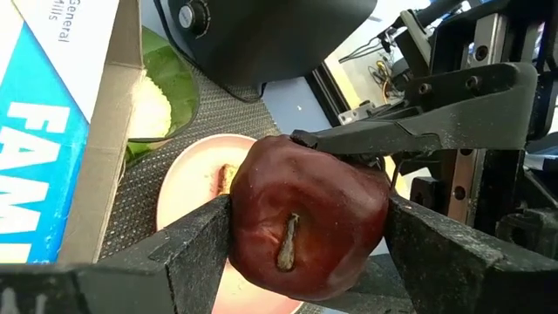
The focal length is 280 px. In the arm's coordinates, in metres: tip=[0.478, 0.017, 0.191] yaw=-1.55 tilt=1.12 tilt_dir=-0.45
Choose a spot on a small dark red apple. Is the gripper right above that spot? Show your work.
Small dark red apple: at (305, 219)
Spot straight below the gripper: (307, 208)
Gap right in the image ≈ -0.010 m
Gap up in the image ≈ -0.010 m
Image right, in the arm's axes = (cos(yaw), sin(yaw)) = (cos(-1.55), sin(-1.55)) = (0.021, -1.000)
Image up, in the arm's axes = (-sin(yaw), cos(yaw)) = (1.000, 0.021)
Move = gap right × image right + gap up × image up = -0.010 × (0.021, -1.000) + (-0.010) × (1.000, 0.021) = (-0.010, 0.010) m
New position = tip + move = (0.478, 0.017) + (-0.010, 0.010) = (0.468, 0.027) m
Distance to move = √((-0.010)² + 0.010²) = 0.014 m
Lined up (within 0.02 m)? 0.014 < 0.02, so yes
